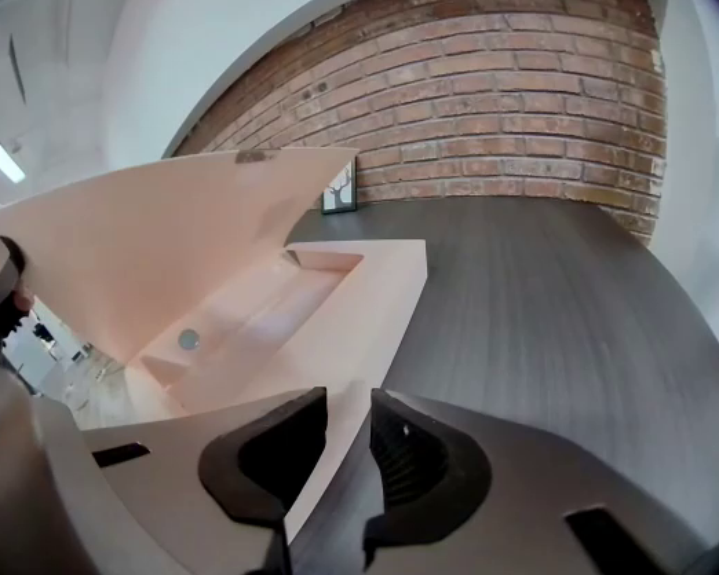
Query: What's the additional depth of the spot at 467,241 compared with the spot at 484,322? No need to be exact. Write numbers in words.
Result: One hundred forty-eight millimetres.
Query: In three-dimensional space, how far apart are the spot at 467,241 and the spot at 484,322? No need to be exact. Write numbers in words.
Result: One hundred ninety-nine millimetres.
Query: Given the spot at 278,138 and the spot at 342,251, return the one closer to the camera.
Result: The spot at 342,251.
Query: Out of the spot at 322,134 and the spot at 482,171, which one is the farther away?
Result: The spot at 322,134.
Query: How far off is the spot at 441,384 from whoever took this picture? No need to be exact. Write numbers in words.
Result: One hundred fifty-four millimetres.
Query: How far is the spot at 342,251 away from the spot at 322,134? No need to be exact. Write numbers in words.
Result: Six hundred fifty millimetres.
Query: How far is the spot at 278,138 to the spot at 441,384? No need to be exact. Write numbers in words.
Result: Nine hundred seventy-seven millimetres.
